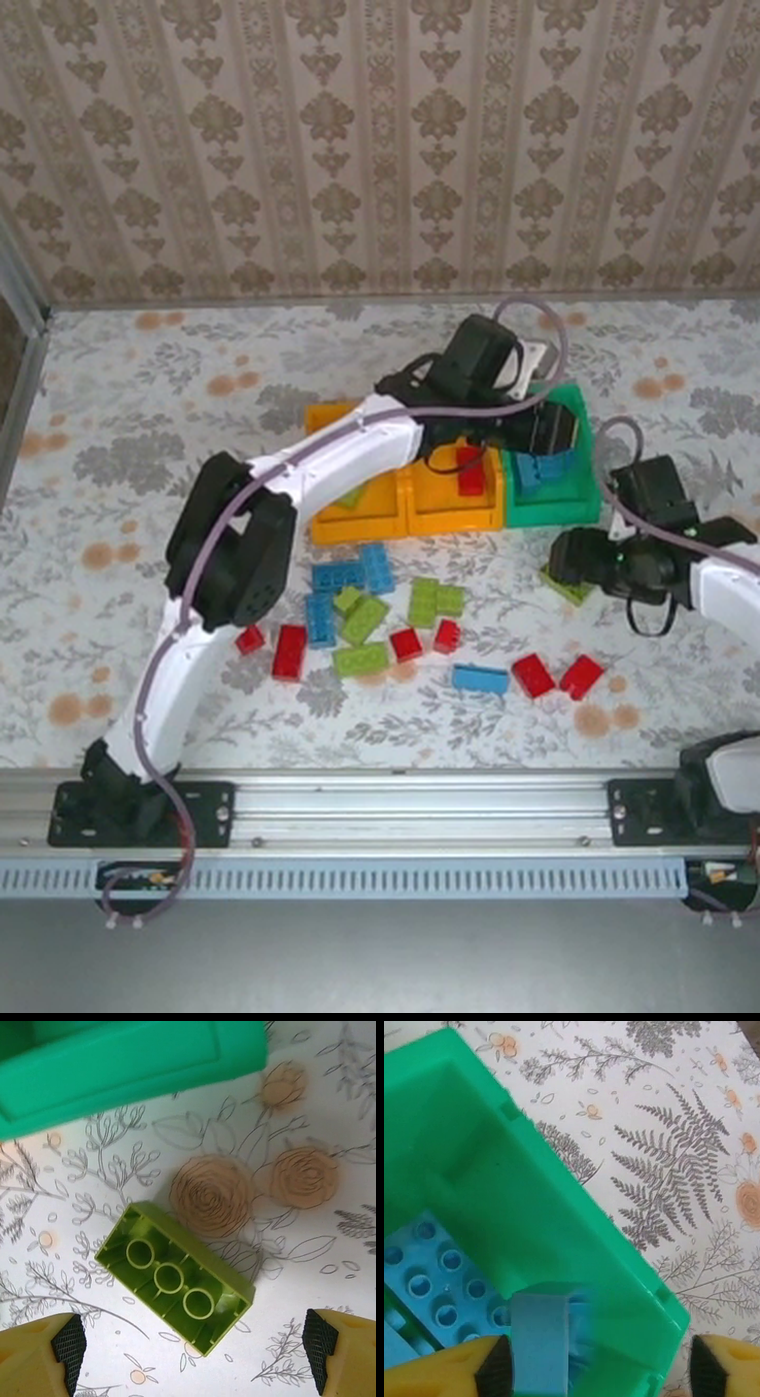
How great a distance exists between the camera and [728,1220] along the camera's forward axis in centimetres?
30.2

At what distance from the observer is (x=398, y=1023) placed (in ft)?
0.70

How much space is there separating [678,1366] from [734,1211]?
13.1cm

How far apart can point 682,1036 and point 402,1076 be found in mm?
275

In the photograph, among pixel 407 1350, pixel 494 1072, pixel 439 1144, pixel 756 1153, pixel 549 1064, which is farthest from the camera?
pixel 756 1153

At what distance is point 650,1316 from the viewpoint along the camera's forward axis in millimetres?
157

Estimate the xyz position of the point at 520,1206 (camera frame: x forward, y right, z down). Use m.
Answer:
(0.164, -0.021, -0.001)

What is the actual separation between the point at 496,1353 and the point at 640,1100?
241mm

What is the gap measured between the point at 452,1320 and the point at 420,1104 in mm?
86

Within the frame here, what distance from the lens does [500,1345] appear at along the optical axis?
8.6 cm

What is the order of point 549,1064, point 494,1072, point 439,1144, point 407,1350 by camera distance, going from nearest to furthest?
point 407,1350 < point 439,1144 < point 494,1072 < point 549,1064

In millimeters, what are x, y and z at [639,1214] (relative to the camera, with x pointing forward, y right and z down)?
(260, 44, 3)

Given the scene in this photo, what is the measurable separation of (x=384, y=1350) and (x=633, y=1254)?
0.09 m

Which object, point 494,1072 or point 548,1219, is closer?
point 548,1219

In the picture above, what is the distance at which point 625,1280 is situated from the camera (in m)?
0.15

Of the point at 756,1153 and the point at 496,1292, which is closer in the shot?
the point at 496,1292

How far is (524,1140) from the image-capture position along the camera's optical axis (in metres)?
0.14

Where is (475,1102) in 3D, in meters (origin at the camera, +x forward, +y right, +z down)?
(0.139, -0.033, -0.037)

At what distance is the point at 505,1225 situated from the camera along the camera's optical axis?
181 millimetres

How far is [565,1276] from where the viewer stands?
0.18 m

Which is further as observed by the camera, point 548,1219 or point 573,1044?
point 573,1044

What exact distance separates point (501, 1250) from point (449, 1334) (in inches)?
1.88

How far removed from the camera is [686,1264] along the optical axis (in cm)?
27.0
